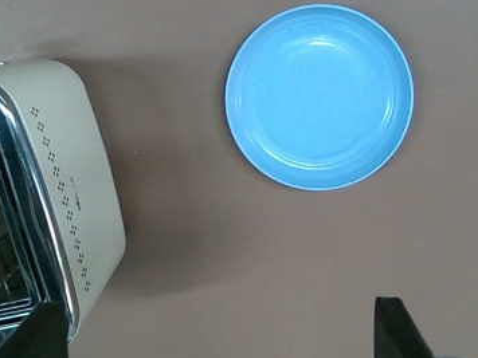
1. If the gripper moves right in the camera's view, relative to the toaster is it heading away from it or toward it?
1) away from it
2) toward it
1)
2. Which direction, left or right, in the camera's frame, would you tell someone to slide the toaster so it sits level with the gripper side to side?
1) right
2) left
1)
